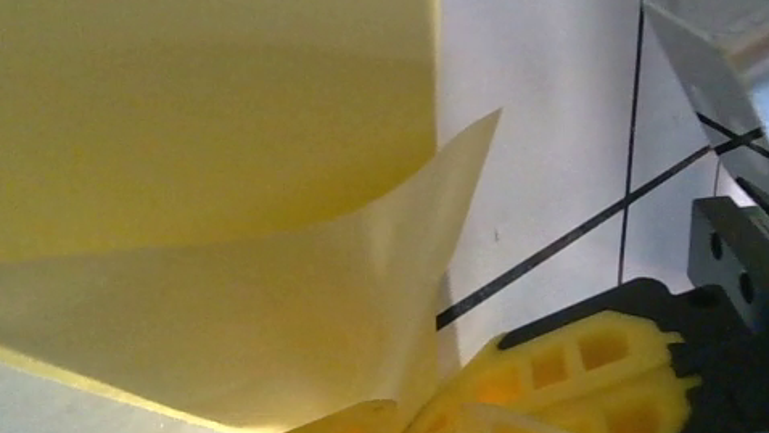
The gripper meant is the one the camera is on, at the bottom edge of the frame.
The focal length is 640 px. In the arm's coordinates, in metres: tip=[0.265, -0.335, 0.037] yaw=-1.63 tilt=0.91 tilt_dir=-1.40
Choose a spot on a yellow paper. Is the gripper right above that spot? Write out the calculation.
Yellow paper: at (169, 12)
Where the gripper would land: (310, 374)
Error right in the picture ~ -0.019 m
Error up in the picture ~ 0.059 m
Picture right, in the arm's axes = (cos(yaw), sin(yaw)) = (cos(-1.63), sin(-1.63)) = (-0.059, -0.998)
Picture up, in the arm's axes = (-sin(yaw), cos(yaw)) = (0.998, -0.059)
Move = error right * picture right + error up * picture up = -0.019 * (-0.059, -0.998) + 0.059 * (0.998, -0.059) = (0.060, 0.015) m
Target = tip + move = (0.265, -0.335) + (0.060, 0.015) = (0.325, -0.320) m
Length of the move = sqrt(0.060**2 + 0.015**2) = 0.062 m
Lined up (within 0.02 m)? 0.062 >= 0.02, so no
